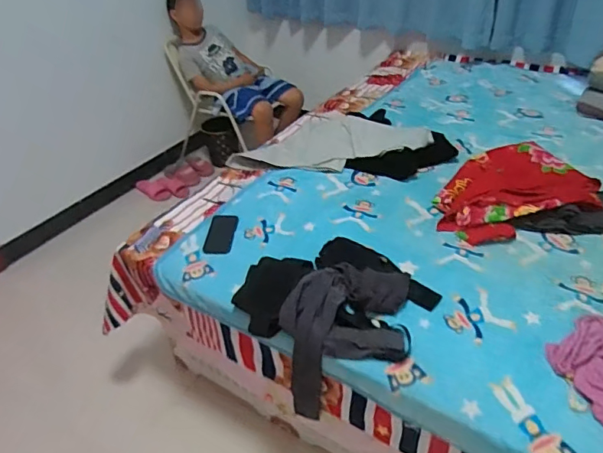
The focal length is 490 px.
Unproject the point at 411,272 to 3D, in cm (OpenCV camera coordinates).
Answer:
(28.4, 11.8, 127.2)

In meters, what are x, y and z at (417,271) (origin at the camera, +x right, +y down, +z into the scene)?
(0.301, 0.116, 1.277)

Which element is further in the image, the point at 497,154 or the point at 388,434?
the point at 497,154

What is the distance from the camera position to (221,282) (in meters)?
1.346

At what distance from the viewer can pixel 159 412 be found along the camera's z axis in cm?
192.2

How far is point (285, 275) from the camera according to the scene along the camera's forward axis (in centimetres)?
128.0

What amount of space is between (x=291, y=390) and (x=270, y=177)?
2.457ft

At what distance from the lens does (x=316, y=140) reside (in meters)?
1.847

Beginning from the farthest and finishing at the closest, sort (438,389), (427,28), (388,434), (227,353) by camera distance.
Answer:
(427,28) > (227,353) > (388,434) > (438,389)

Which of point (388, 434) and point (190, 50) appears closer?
point (388, 434)

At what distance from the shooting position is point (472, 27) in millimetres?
2350

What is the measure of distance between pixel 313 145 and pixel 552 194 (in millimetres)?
821

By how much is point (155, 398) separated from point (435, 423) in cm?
126.3

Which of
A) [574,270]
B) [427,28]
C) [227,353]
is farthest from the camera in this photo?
[427,28]

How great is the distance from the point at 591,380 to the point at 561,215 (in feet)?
1.733

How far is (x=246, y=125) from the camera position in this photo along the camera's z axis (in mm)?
2673

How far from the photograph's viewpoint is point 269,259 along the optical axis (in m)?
1.313

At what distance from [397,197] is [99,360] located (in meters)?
1.372

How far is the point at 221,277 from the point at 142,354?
75.9 cm

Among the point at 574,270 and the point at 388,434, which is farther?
the point at 574,270

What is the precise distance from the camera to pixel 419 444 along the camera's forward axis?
111.8 cm

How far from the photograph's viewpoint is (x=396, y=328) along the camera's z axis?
1129mm

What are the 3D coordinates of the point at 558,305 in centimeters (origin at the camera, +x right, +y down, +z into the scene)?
(60.6, 18.7, 116.3)
